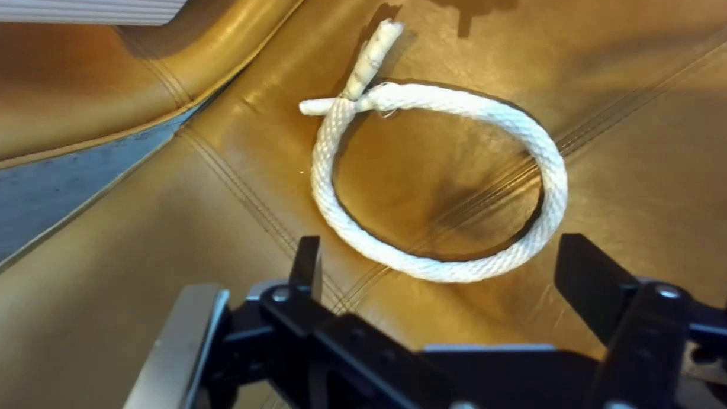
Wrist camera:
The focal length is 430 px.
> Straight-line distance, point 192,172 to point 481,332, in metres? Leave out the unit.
0.287
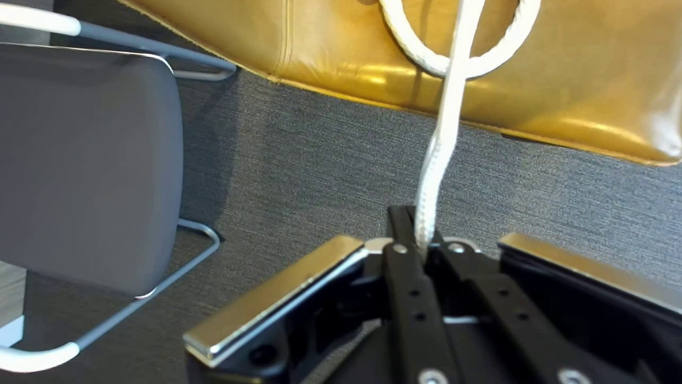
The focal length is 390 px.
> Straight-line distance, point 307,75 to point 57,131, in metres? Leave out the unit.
0.619
